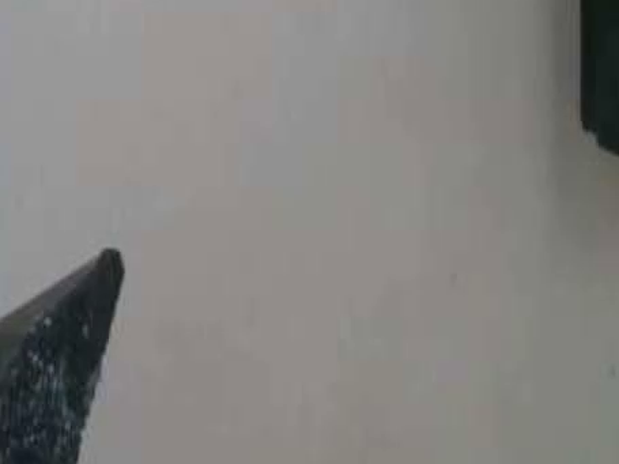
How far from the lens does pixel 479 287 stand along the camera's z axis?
57.0 cm

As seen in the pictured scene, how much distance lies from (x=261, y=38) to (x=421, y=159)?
146 millimetres

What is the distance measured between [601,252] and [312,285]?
247 millimetres

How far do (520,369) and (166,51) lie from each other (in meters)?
0.366

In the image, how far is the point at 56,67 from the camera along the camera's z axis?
0.530 meters

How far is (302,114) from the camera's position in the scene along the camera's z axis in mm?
533

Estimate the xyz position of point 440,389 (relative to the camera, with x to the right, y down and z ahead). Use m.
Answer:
(0.119, 0.107, 0.604)

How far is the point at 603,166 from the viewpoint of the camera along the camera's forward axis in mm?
529

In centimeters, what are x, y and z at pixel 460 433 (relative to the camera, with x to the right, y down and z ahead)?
(14.0, 14.0, 61.7)

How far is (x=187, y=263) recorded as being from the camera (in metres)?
0.585

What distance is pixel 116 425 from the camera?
645 millimetres

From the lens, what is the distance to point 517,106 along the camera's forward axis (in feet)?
1.701

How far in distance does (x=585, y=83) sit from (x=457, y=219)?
5.15 inches

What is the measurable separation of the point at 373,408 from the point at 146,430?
0.217 m

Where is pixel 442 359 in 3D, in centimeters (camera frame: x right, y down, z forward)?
(11.9, 8.6, 59.3)

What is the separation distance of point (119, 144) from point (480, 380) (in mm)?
350

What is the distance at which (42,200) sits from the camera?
577 millimetres

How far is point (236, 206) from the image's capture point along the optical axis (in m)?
0.564
